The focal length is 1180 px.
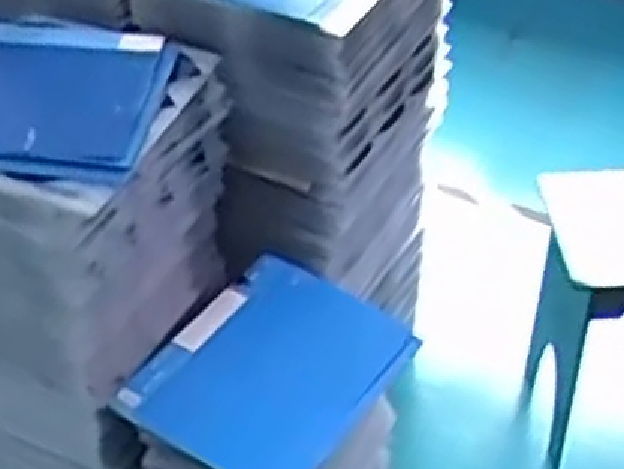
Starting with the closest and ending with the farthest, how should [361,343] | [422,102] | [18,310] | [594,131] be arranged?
[18,310] → [361,343] → [422,102] → [594,131]

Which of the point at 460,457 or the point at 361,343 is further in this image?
the point at 460,457

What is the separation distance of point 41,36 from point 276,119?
0.29 meters

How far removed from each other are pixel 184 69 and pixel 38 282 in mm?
293

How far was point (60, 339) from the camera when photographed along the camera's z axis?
4.295 feet

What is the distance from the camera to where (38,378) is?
135.4 centimetres

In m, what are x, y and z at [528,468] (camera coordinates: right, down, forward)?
(0.333, 0.358, 1.798)

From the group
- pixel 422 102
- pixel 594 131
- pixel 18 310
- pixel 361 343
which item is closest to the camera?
pixel 18 310

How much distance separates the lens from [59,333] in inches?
51.37

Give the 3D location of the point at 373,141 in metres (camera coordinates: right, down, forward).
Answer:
(0.078, -0.118, 1.509)

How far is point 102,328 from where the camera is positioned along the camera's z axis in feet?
4.38

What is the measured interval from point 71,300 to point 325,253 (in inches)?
16.19

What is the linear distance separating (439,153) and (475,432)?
938 millimetres

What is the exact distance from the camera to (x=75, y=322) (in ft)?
4.23

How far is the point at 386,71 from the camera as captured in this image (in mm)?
1414

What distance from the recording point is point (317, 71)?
4.349 feet

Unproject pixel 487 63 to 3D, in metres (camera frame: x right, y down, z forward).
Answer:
(0.339, -0.330, 2.304)

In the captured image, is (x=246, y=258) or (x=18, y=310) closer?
(x=18, y=310)

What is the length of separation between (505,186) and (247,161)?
1.29m

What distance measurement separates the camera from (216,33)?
1.36m

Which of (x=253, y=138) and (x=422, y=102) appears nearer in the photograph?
(x=253, y=138)

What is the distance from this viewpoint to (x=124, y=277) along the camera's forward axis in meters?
1.33

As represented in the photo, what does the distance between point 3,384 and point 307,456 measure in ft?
1.22
